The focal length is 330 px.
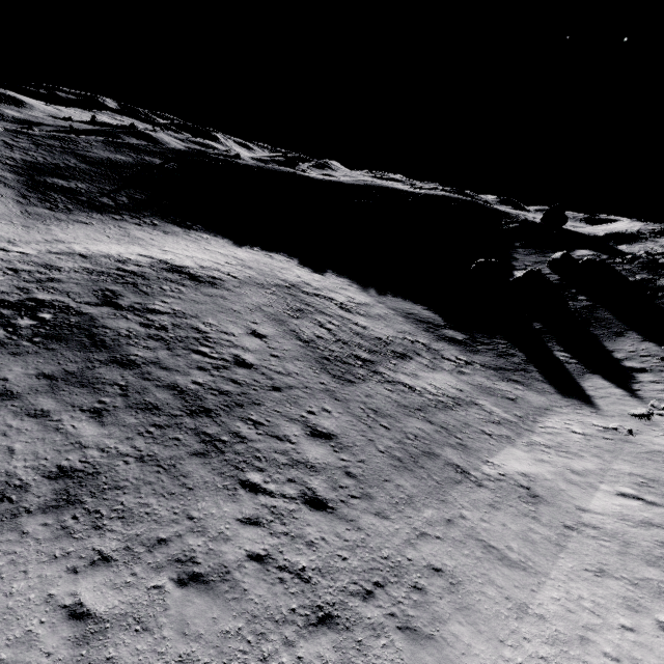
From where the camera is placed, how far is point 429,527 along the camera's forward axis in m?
11.3

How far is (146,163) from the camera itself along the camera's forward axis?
49875 millimetres

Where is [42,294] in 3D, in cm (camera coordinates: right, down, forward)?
(-1578, -206, 1806)

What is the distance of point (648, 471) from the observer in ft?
49.6

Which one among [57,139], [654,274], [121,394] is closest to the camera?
[121,394]

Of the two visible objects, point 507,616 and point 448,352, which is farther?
point 448,352

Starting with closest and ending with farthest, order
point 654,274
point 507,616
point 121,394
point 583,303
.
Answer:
1. point 507,616
2. point 121,394
3. point 583,303
4. point 654,274

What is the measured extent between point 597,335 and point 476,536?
22496mm

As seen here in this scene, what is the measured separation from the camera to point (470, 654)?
8297mm

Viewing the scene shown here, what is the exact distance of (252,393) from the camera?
15.1 meters

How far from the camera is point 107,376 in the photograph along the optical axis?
13953mm

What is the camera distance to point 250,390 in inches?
600

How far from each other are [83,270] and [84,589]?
66.1 feet

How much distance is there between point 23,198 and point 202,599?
131 ft

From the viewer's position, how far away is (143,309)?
18828mm

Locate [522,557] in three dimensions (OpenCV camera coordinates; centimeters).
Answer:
(629, 746, 1098)

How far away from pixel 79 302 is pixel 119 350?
5263 millimetres

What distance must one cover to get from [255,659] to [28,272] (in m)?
23.5

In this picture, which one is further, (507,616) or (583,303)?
(583,303)

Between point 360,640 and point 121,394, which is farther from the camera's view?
point 121,394

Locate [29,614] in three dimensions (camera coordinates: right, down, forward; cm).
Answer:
(-653, 610, 717)

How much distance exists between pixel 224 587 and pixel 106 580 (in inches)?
110

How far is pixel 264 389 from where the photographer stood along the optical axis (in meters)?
15.5
